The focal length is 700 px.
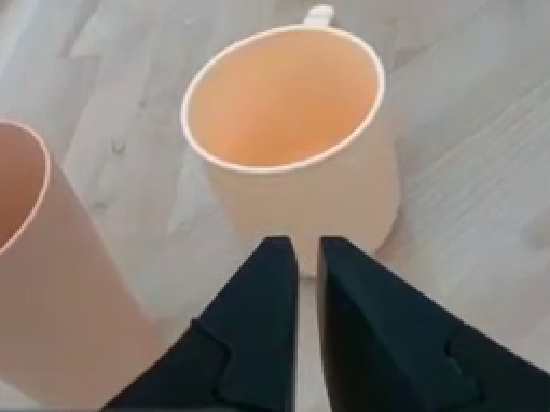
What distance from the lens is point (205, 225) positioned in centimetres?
37.0

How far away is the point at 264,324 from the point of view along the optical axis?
2.97 inches

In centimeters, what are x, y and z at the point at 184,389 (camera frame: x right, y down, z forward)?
(-0.8, 1.6, 6.2)

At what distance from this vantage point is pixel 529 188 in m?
0.34

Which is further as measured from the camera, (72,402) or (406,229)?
(406,229)

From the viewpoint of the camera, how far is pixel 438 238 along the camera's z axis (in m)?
0.33

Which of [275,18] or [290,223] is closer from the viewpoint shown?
[290,223]

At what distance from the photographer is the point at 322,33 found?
0.30 m

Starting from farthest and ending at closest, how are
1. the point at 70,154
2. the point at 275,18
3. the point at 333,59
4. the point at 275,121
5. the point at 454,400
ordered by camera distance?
the point at 275,18 > the point at 70,154 > the point at 275,121 > the point at 333,59 > the point at 454,400

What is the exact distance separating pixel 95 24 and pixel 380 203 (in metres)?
0.38

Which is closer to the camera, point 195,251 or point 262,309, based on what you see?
point 262,309

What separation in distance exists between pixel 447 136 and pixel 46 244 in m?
0.22

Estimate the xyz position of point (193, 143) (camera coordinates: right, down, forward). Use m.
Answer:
(-0.033, -0.025, 0.280)

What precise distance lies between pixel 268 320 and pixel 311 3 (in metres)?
0.50

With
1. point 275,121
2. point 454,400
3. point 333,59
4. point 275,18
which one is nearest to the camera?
point 454,400

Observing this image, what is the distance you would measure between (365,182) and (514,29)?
18.1cm

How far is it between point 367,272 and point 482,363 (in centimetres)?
2.5

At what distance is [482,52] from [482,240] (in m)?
0.13

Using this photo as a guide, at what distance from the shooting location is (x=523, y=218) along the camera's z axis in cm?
33.0

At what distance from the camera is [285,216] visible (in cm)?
28.7

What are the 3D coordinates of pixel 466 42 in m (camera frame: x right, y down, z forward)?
(0.113, -0.097, 0.410)

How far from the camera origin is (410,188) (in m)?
0.36

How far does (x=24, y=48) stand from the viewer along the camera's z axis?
0.59 m
